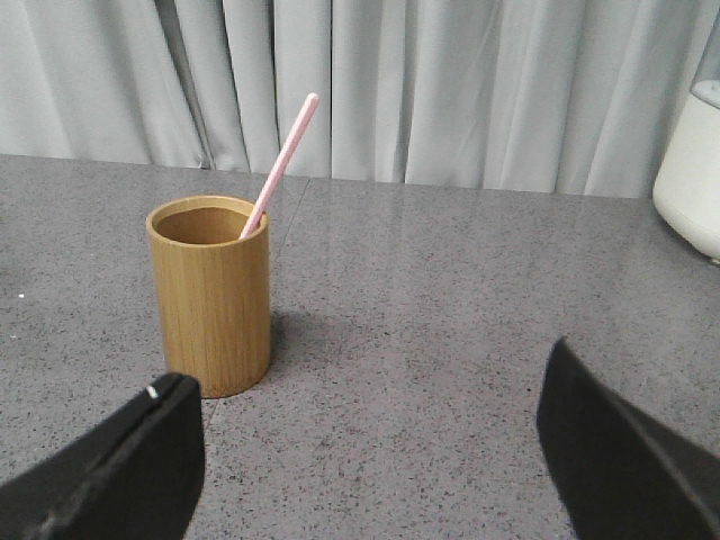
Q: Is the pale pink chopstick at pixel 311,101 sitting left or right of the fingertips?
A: Left, no doubt.
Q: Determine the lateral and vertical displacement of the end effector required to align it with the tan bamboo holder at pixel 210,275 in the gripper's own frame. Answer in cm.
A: To center the tan bamboo holder at pixel 210,275 on the tool axis, the gripper moves 10.1 centimetres left and 6.9 centimetres down.
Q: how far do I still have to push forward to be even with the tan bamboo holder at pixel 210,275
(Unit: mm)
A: 240 millimetres forward.
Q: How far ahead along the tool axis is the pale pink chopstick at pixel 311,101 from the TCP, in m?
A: 0.291 metres along the approach axis.
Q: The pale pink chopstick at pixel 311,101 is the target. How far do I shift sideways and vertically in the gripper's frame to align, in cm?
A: Move the gripper 3.6 centimetres left and 3.7 centimetres up.
